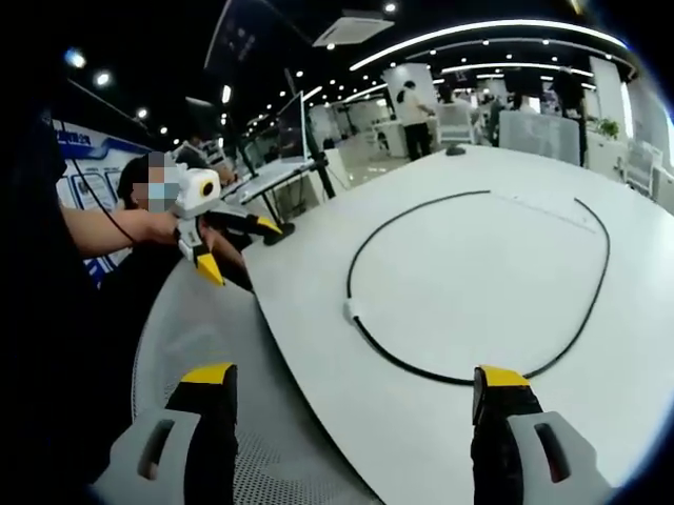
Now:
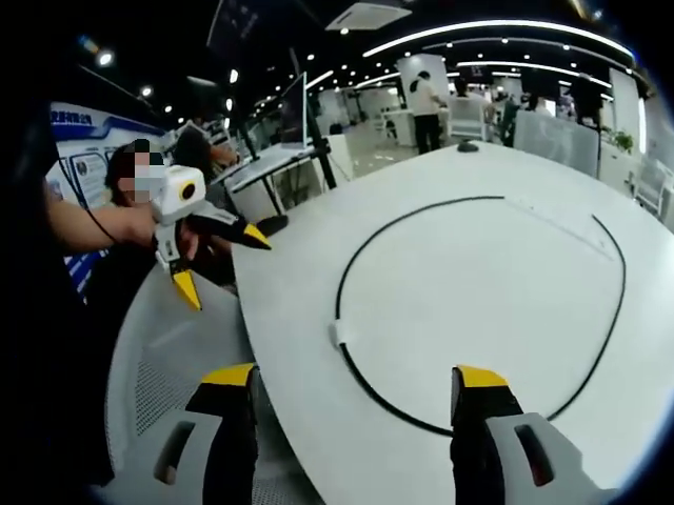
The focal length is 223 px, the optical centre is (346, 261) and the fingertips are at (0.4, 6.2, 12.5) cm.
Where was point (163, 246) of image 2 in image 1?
[186, 236]
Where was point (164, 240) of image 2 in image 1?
[187, 231]
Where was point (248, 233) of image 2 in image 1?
[261, 222]
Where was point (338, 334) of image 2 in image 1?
[351, 309]
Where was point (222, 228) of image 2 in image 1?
[237, 221]
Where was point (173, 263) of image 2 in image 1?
[196, 249]
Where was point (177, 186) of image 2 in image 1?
[198, 184]
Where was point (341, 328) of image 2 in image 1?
[353, 305]
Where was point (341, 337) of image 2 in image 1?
[354, 312]
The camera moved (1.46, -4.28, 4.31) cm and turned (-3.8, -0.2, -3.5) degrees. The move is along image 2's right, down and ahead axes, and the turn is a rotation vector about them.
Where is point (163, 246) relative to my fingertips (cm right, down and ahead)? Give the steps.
Match in image 1: (186, 236)
Lens distortion: too large to triangulate
Depth by eye ~ 20.6 cm
Right of the camera ~ -22.6 cm
Down from the camera ~ -1.8 cm
From the fingertips = (right, down, depth) - fingertips = (-22.6, -1.8, 20.6) - (0.4, 6.2, 12.5) = (-23.0, -8.0, 8.1) cm
Between the fingers? no
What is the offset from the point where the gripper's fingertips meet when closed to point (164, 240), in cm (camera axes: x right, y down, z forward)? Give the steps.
Match in image 1: (187, 231)
Lens distortion: too large to triangulate
Depth by eye ~ 21.0 cm
Right of the camera ~ -22.9 cm
Down from the camera ~ -2.6 cm
From the fingertips = (right, down, depth) - fingertips = (-22.9, -2.6, 21.0) - (0.4, 6.2, 12.5) = (-23.3, -8.8, 8.5) cm
Between the fingers? no
